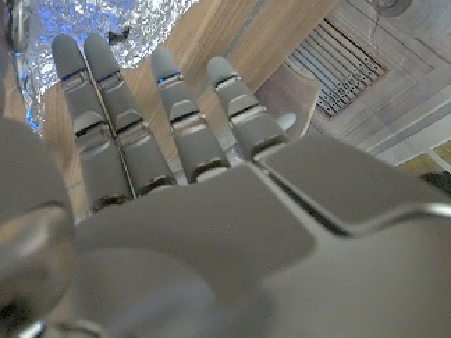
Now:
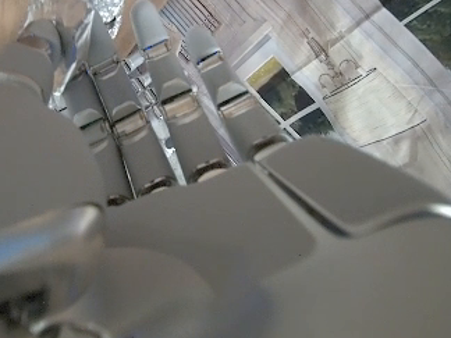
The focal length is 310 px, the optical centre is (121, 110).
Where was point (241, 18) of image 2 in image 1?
[427, 63]
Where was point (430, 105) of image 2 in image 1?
out of view
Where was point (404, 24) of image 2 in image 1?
out of view
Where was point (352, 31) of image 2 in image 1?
out of view
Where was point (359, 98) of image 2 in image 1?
out of view
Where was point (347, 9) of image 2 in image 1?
out of view
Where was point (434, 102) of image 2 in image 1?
out of view
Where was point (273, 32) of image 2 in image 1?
out of view
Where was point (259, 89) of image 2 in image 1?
out of view
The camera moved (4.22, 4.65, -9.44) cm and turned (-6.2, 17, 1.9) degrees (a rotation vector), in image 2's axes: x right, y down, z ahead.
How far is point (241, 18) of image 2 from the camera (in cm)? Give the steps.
Match in image 1: (427, 63)
Lens distortion: small, but non-square pixels can throw off triangulation
Estimated depth ~ 65.4 cm
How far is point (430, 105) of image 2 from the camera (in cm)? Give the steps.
Match in image 1: out of view, so can't triangulate
Estimated depth ~ 48.4 cm
